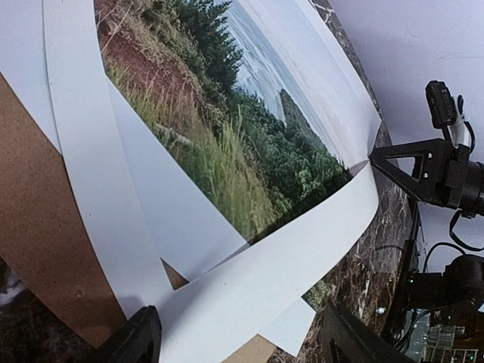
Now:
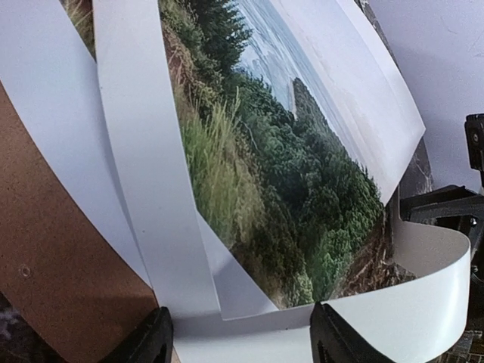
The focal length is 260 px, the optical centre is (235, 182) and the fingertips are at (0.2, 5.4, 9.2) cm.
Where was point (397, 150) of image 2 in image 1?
[362, 143]
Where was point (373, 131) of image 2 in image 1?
[343, 128]
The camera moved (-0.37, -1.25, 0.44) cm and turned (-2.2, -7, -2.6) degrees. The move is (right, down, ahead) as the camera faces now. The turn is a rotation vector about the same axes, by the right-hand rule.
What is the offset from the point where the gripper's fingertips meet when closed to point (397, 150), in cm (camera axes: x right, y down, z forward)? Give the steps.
Same point in image 1: (362, 143)
Lens distortion: large, but it has little effect on this depth
With the camera's turn undone = (362, 143) rotated by (2.2, 7, 2.6) degrees = (407, 137)
Shift in y = 137 - 150 = -13 px
Pixels from centre = 137 - 182 = -45 px
Depth = (focal length · move down - pixels from centre · move ahead) / shift = (260 · (-1.25) - (-45) · 0.44) / (-13) = (-325 - (-19.8)) / (-13) = -305.2 / (-13) = 23.5 cm
Right of the camera ≈ 17.0 cm
Down from the camera ≈ -3.3 cm
From the fingertips = (right, down, depth) - fingertips = (17.0, -3.3, 23.5) - (0.2, 5.4, 9.2) = (16.8, -8.7, 14.3) cm
Between the fingers? no
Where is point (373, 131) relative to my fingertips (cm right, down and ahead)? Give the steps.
Same point in image 1: (343, 128)
Lens distortion: too large to triangulate
Depth ≈ 19.8 cm
Right of the camera ≈ 11.8 cm
Down from the camera ≈ -4.4 cm
From the fingertips = (right, down, depth) - fingertips = (11.8, -4.4, 19.8) - (0.2, 5.4, 9.2) = (11.6, -9.8, 10.6) cm
Between the fingers? no
